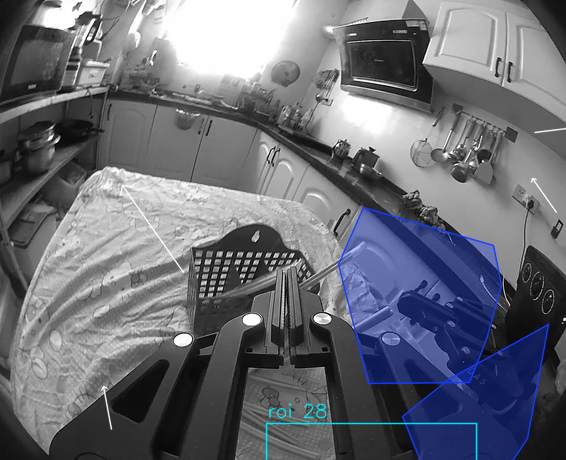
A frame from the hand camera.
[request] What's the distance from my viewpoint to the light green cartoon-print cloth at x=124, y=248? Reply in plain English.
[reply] Along the camera's viewing axis, the light green cartoon-print cloth at x=124, y=248 is 333 mm out.
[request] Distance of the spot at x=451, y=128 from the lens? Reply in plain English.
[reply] Looking through the camera, the spot at x=451, y=128 is about 839 mm away.
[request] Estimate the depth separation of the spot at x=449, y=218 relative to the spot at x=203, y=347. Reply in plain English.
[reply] The depth gap between the spot at x=203, y=347 and the farther spot at x=449, y=218 is 820 mm.
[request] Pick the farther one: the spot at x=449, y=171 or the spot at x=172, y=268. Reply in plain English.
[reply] Of the pair the spot at x=449, y=171 and the spot at x=172, y=268, the one farther out is the spot at x=449, y=171.
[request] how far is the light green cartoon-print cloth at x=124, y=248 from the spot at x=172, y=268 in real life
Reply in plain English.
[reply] The direct distance between the spot at x=172, y=268 and the light green cartoon-print cloth at x=124, y=248 works out to 110 mm.
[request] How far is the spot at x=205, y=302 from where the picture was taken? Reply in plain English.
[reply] The spot at x=205, y=302 is at a depth of 226 mm.
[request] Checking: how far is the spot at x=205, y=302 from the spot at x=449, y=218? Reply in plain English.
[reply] Taking depth into account, the spot at x=205, y=302 and the spot at x=449, y=218 are 1169 mm apart.
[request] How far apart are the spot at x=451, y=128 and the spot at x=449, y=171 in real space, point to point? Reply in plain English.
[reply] A straight line from the spot at x=451, y=128 to the spot at x=449, y=171 would be 253 mm long.
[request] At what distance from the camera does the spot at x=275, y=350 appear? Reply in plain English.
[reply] The spot at x=275, y=350 appears at a camera distance of 67 mm.
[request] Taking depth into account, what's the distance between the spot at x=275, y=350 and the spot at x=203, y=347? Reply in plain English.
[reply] From the spot at x=275, y=350 to the spot at x=203, y=347 it is 28 mm.
